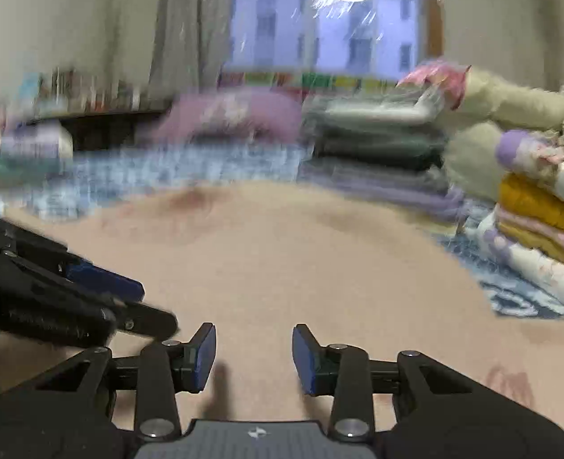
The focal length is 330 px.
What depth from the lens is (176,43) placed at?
5.867 ft

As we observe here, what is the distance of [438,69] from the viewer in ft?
2.45

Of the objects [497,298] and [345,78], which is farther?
[345,78]

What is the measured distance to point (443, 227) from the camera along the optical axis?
47.8cm

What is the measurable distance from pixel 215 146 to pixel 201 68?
87.4 cm

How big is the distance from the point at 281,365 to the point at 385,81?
176.3 centimetres

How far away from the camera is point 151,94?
74.45 inches

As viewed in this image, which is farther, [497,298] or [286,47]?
[286,47]

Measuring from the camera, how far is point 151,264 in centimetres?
29.1

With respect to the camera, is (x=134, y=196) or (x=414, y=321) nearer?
(x=414, y=321)

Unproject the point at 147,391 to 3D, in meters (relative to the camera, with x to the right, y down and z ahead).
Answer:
(-0.030, 0.036, 0.064)

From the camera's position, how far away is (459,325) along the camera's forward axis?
22.7 cm

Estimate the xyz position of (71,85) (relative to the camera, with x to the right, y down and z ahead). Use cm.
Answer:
(-126.0, -91.4, 160.2)

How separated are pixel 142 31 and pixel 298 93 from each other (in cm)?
122.3

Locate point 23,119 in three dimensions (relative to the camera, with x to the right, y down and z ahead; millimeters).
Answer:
(-1206, -556, 1168)

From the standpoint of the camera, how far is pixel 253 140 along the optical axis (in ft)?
4.54

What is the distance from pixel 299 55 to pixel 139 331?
191.5cm

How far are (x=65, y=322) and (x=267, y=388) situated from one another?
0.11 metres

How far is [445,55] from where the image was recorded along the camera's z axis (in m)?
1.50

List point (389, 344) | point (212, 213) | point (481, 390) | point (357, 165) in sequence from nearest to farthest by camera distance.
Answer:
point (481, 390) → point (389, 344) → point (212, 213) → point (357, 165)

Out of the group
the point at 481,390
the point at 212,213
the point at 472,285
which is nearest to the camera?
the point at 481,390

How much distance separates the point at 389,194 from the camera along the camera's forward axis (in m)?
0.49

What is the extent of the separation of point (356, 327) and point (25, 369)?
0.743 feet
